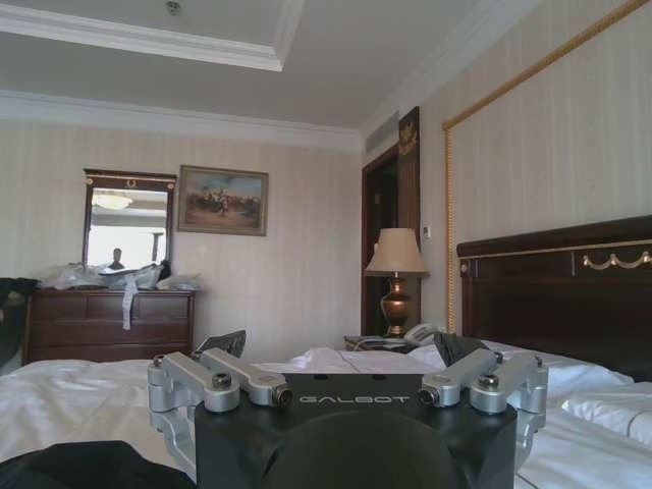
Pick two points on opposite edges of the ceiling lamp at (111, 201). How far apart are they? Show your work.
Real size: about 32.9 cm
Endpoints: (92, 201), (132, 201)
Apparent size = 132 - 92 = 40 px
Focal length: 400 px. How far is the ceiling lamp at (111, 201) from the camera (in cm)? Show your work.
Depth = focal length * real size / apparent size = 400 * 32.9 / 40 = 329.0 cm
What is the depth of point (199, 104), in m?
3.540
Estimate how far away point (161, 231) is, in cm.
353.9
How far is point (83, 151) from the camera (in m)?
3.464
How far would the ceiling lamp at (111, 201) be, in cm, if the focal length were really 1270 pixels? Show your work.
Depth = focal length * real size / apparent size = 1270 * 32.9 / 40 = 1044.6 cm
